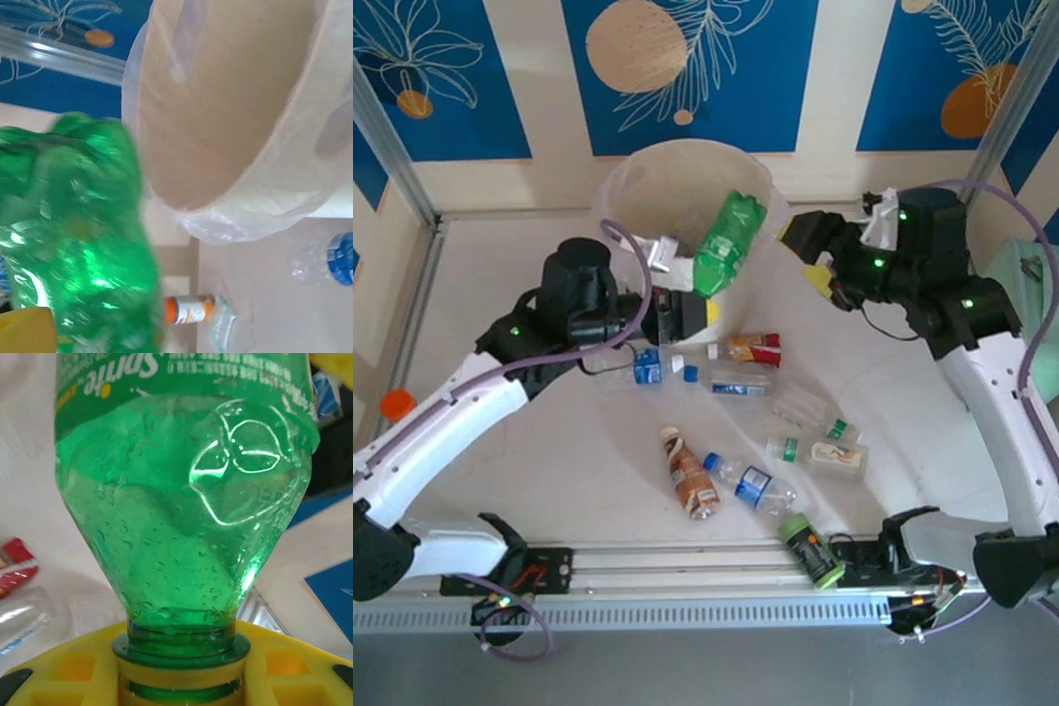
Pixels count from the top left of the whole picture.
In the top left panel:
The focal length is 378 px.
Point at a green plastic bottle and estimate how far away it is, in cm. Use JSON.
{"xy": [68, 259], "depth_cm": 13.2}
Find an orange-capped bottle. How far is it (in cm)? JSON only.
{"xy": [188, 309], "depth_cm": 72.8}
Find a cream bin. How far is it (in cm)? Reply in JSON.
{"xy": [289, 105], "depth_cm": 17.6}
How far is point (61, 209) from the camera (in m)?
0.127
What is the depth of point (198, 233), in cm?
27.3
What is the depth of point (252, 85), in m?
0.427
